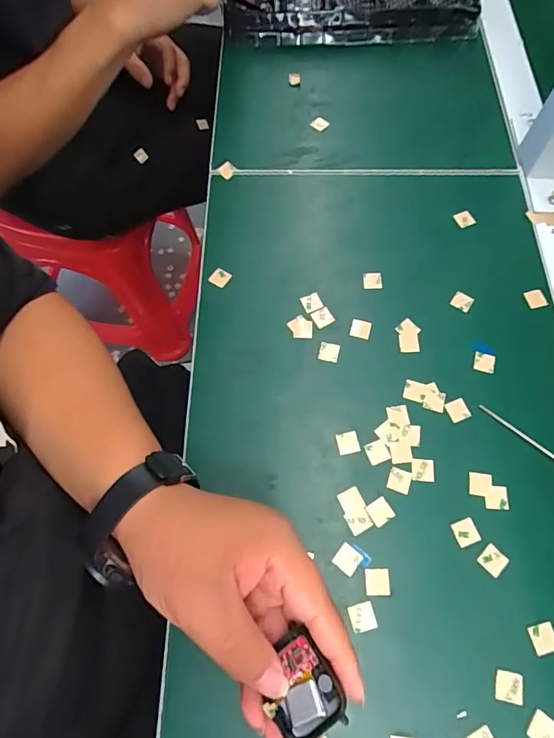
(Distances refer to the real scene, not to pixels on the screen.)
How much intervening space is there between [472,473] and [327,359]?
0.135 meters

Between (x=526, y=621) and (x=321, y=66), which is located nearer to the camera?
(x=526, y=621)

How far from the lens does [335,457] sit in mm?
315

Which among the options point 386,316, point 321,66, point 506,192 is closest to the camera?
point 386,316

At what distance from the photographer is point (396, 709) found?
0.261 metres

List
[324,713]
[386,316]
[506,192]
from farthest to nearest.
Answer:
[506,192]
[386,316]
[324,713]

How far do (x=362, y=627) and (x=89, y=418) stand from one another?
0.226 meters

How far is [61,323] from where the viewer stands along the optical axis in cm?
33.1

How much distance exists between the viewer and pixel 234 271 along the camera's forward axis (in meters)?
0.374

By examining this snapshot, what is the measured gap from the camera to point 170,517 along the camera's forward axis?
24.3 cm

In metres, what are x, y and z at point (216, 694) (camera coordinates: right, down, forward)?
(-0.036, 0.195, 0.269)

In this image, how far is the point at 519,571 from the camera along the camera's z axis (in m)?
0.283

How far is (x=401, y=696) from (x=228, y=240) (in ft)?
1.164

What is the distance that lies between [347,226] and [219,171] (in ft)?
0.445

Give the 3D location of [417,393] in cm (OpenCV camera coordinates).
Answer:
(10.8, 1.8, 32.8)

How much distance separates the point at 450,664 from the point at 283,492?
0.476 ft

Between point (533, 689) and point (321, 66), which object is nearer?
point (533, 689)

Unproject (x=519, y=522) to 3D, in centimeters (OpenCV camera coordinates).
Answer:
(16.6, 10.4, 29.2)

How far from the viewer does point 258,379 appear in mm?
340

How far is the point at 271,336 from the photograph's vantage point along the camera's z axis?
352 millimetres

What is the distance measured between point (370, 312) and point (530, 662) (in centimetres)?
25.7

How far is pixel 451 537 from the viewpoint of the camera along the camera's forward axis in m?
0.293

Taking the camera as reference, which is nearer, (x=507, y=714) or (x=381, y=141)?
(x=507, y=714)
